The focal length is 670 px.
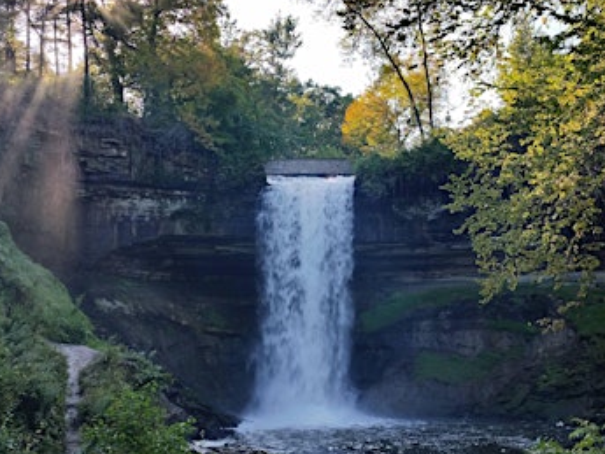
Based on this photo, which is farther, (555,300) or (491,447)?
(555,300)

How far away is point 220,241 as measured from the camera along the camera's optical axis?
88.6 ft

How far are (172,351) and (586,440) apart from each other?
801 inches

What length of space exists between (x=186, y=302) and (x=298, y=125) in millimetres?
30416

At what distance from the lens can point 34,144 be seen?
76.8 feet

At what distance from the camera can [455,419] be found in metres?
22.9

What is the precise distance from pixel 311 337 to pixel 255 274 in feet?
11.6

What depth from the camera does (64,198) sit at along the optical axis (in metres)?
24.3

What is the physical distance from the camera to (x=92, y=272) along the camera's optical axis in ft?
84.3

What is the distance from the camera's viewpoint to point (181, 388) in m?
21.5

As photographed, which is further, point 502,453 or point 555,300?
point 555,300

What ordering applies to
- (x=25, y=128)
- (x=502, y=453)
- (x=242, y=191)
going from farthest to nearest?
(x=242, y=191) > (x=25, y=128) > (x=502, y=453)

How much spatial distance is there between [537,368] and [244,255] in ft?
39.2

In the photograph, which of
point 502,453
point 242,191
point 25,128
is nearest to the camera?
point 502,453

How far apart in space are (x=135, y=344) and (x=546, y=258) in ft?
63.1

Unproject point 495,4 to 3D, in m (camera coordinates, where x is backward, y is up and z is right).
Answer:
(-4.99, 1.65, 1.43)

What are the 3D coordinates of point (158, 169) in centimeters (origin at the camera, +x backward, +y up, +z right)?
(-2617, 226, -563)

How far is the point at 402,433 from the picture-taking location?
1962cm

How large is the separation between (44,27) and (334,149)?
74.4 ft

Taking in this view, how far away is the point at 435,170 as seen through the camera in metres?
26.0

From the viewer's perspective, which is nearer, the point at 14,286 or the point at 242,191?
the point at 14,286

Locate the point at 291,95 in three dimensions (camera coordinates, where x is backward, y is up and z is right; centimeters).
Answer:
(-5622, 1103, -89)

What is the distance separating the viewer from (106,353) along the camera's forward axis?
15.4m
